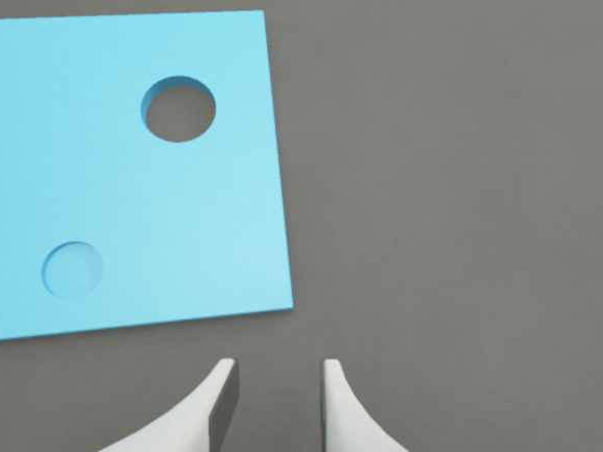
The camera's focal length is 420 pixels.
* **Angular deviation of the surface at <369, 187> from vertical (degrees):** 90
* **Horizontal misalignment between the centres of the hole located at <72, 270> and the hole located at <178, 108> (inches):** 3.5
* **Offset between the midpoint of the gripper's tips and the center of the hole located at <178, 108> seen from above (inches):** 5.2
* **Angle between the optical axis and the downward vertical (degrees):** 16
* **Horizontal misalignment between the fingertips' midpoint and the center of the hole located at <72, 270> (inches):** 3.9
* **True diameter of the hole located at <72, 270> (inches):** 1.0
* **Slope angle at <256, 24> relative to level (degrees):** 0
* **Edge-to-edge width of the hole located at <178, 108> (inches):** 1.4
